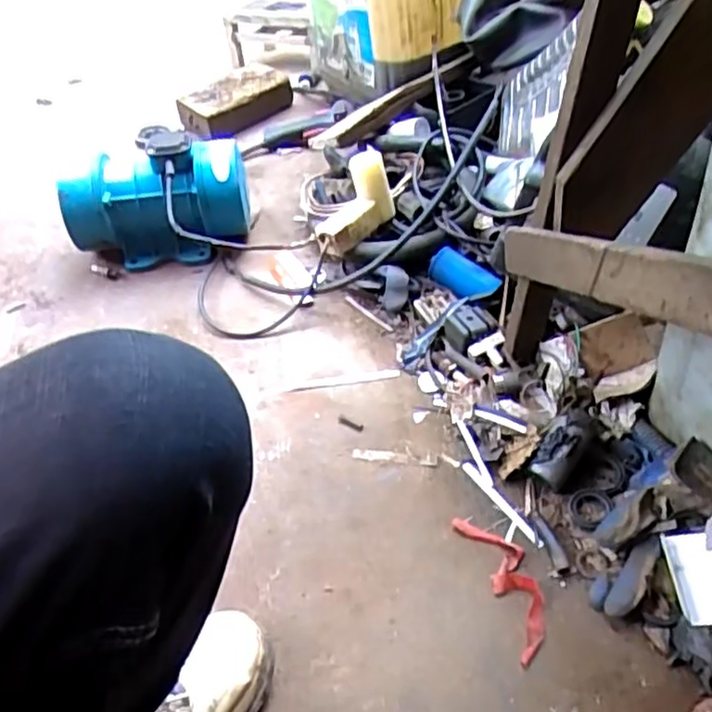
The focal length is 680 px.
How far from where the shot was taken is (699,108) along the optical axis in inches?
21.20

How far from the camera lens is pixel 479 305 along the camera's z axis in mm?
850

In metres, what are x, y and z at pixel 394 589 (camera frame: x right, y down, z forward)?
(0.038, 0.228, 0.667)

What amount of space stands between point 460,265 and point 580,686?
0.502m

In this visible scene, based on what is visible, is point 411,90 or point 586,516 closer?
point 586,516

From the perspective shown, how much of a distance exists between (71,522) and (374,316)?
69.6 cm

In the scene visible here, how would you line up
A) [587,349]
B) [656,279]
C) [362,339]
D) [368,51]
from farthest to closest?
[368,51]
[362,339]
[587,349]
[656,279]

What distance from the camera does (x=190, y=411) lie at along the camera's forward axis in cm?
25.2

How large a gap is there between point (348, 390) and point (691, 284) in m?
0.469

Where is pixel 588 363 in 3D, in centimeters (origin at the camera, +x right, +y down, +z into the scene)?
(25.5, 0.9, 75.0)

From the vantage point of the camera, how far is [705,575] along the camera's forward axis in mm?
613

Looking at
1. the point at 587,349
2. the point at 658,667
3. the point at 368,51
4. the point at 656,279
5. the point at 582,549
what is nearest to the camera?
the point at 656,279

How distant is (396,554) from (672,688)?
0.266 metres

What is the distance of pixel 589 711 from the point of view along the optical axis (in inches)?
22.97

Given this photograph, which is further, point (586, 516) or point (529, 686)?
point (586, 516)

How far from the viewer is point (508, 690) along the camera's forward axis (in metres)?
0.599

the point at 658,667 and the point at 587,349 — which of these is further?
the point at 587,349

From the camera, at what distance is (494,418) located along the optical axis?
76.5cm

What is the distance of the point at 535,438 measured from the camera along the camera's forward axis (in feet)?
2.345

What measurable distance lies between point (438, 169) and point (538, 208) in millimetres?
365

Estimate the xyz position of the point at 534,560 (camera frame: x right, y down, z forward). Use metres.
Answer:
(0.175, 0.200, 0.669)

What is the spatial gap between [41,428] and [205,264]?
77.7 centimetres

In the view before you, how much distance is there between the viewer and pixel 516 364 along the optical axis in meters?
0.786
